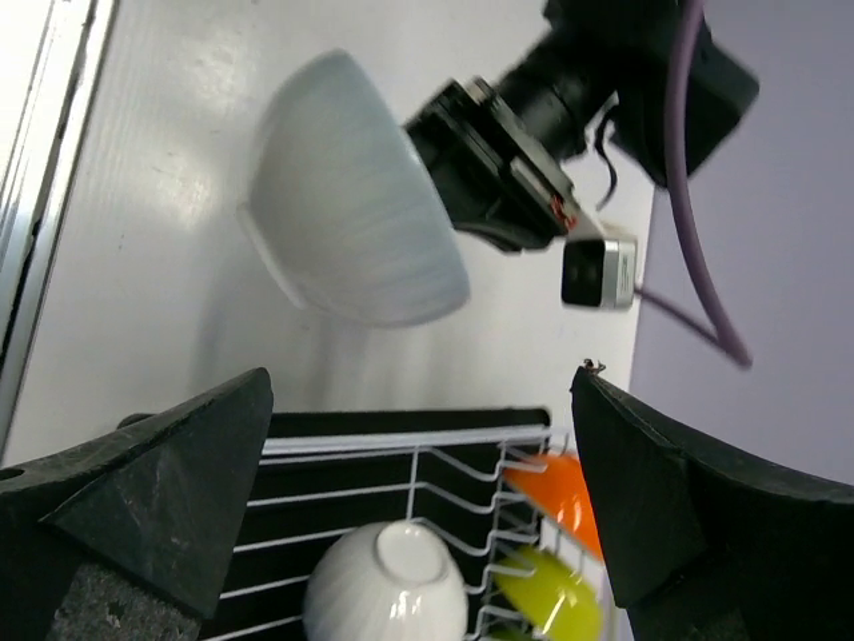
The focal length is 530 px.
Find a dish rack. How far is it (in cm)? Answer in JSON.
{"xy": [336, 473], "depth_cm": 39.6}
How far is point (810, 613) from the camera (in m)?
0.057
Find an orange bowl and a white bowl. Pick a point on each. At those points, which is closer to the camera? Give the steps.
Orange bowl: pixel (555, 490), depth ≈ 43.6 cm
White bowl: pixel (387, 584), depth ≈ 33.2 cm
Comparison: 33.2 < 43.6
Closer: white bowl
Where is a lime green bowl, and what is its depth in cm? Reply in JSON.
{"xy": [555, 600], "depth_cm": 43.6}
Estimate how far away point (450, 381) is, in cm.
53.7
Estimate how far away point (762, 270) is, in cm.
65.8
